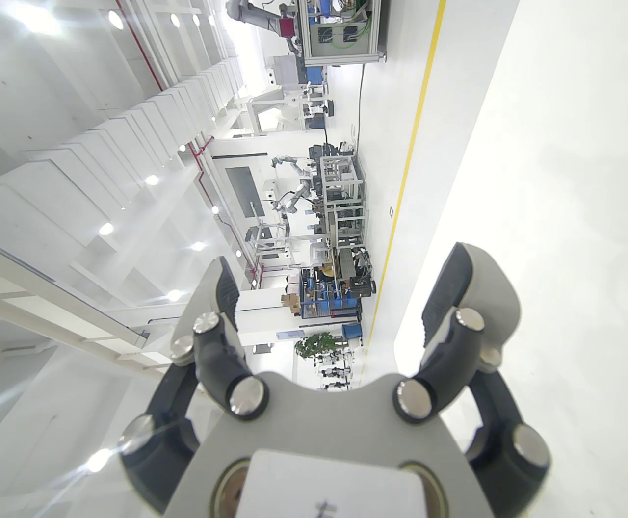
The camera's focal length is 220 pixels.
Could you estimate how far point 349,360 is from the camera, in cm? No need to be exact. It's 650 cm away.
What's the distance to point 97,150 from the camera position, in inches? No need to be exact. Around 114 in.
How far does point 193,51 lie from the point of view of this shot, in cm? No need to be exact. Looks like 494 cm.
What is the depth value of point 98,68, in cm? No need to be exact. I'd say 341 cm.
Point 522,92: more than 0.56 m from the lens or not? No.
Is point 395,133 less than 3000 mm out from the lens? Yes.
